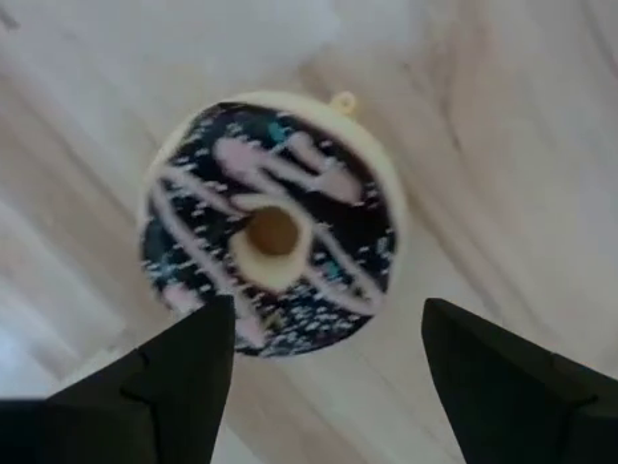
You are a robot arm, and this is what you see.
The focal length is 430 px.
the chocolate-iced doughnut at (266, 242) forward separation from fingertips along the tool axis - 2.6 cm
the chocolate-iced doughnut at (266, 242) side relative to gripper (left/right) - left
